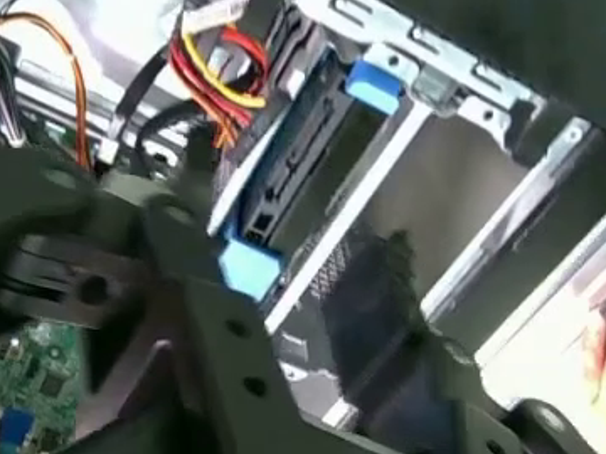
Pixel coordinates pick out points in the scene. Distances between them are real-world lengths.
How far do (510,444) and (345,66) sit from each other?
5.69 inches

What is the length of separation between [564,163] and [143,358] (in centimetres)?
16.4

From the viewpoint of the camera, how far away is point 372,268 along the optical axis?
0.471 ft

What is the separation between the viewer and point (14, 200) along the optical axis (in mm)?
92

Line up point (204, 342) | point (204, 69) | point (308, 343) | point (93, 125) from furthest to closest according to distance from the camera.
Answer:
1. point (93, 125)
2. point (308, 343)
3. point (204, 69)
4. point (204, 342)

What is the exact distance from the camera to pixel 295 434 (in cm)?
7.4

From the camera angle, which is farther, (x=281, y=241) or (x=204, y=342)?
(x=281, y=241)

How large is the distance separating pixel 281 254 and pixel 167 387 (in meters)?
0.157

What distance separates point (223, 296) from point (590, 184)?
0.159 m

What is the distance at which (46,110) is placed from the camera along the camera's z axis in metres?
0.361

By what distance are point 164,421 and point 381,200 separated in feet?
1.022

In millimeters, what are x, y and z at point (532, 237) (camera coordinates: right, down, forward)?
(73, 4, 222)

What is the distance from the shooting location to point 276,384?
81 mm

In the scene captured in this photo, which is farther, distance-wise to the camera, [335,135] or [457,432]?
[335,135]

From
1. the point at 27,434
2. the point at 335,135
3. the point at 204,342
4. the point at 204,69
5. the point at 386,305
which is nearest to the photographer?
the point at 204,342

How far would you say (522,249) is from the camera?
0.224m

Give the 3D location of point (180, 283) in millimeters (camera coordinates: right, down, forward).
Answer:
(-17, 8, 91)

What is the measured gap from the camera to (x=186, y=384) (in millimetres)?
81

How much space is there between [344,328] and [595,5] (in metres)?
0.116

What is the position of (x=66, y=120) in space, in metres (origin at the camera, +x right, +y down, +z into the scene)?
(-0.132, -0.060, 0.365)

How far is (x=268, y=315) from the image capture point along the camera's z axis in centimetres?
25.5

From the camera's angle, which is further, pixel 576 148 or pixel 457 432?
pixel 576 148

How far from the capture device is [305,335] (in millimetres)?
283
